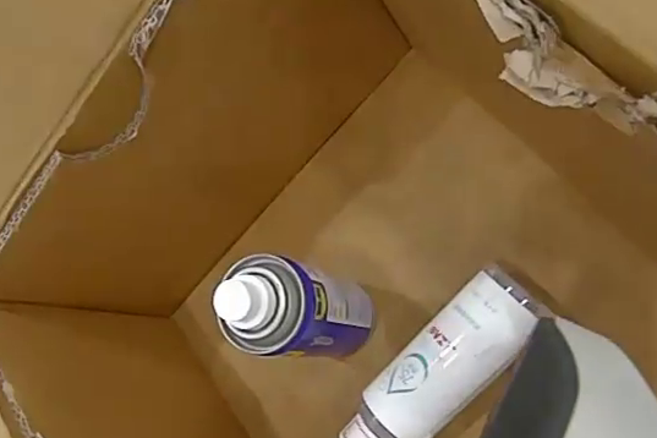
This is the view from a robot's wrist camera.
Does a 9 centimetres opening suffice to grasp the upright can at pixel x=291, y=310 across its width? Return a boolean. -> True
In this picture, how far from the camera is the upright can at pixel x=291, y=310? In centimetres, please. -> 25.9 centimetres
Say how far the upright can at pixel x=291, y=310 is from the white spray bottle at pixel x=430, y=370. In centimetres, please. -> 7.0 centimetres
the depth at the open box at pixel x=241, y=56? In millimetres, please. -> 267 millimetres
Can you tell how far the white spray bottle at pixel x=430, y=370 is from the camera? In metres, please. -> 0.270 metres
